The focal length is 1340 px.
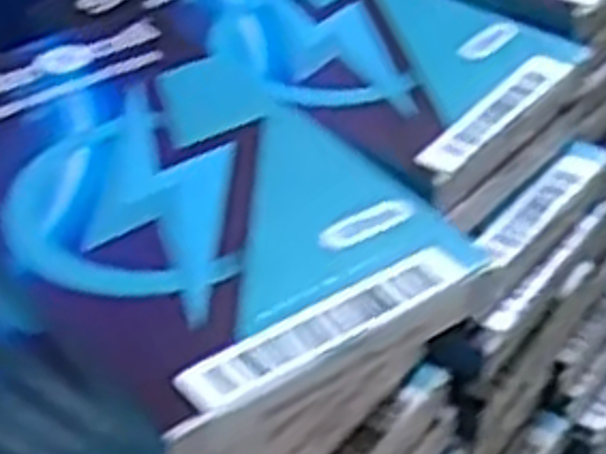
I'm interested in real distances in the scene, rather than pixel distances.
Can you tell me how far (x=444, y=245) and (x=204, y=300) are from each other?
0.051 meters

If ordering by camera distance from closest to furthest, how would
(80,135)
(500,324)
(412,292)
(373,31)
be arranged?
1. (412,292)
2. (80,135)
3. (500,324)
4. (373,31)

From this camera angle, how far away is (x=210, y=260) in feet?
0.873

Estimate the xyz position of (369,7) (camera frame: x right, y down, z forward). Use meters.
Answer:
(0.019, -0.062, 0.380)

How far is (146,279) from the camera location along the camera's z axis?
262 millimetres

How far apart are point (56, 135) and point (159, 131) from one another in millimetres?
22

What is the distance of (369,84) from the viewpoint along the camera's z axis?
351 millimetres

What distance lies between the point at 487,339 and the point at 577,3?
0.353ft

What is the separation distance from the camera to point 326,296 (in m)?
0.261

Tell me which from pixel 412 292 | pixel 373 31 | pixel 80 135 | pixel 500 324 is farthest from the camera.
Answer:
pixel 373 31

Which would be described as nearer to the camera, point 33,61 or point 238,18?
point 33,61

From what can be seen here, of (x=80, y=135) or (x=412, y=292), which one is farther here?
(x=80, y=135)

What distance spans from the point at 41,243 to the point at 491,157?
11.7 cm

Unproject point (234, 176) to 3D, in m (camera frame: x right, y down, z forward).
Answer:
(-0.014, -0.011, 0.289)

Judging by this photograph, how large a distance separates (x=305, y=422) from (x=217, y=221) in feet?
0.146

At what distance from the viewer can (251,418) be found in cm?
24.3

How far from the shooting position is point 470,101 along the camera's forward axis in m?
0.347

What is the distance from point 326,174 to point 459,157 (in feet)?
0.165

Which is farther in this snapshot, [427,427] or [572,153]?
[572,153]

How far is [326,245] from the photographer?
27.1 cm

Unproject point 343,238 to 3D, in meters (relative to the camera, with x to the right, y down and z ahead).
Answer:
(0.008, 0.002, 0.272)

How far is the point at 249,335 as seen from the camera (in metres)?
0.251

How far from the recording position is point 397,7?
0.381 metres
